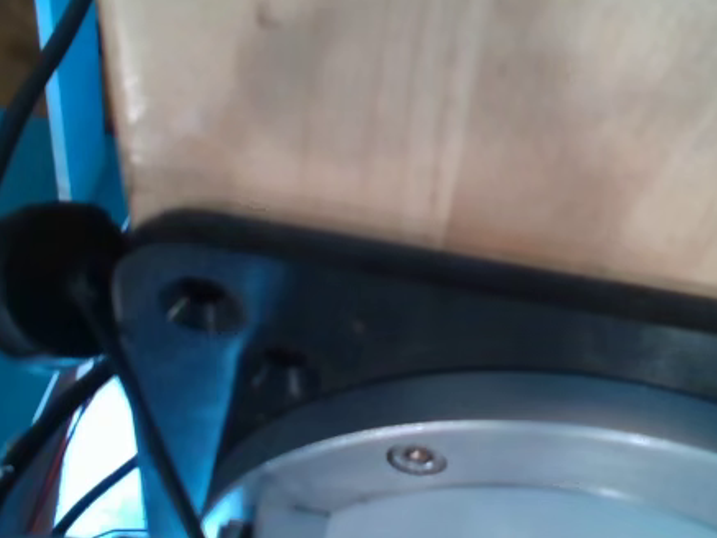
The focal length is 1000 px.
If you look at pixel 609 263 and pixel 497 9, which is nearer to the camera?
pixel 497 9

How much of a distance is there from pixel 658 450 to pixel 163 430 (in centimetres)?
8.0

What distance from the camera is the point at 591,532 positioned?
0.468 feet

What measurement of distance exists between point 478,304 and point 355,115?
0.031 meters

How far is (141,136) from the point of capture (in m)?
0.128

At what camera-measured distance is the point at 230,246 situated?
133 mm

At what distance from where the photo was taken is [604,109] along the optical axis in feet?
0.377

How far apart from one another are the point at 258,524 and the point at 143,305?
0.040 meters

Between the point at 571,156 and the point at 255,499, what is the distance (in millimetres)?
76

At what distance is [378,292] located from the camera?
134 millimetres

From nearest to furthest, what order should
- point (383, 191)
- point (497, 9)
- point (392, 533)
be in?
point (497, 9) → point (383, 191) → point (392, 533)

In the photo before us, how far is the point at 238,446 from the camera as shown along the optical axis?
0.540ft

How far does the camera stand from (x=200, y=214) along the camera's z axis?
0.446 feet

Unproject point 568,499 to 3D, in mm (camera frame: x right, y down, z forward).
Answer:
(30, 33, 144)

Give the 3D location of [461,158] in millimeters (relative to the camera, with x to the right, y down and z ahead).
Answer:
(13, -14, 123)

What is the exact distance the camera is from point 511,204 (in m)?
0.127

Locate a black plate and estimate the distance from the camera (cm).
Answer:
(506,309), 13.3 cm

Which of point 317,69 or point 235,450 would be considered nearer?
point 317,69

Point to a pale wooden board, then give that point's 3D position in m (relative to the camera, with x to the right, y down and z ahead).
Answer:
(473,58), at (0.013, -0.024, 0.113)
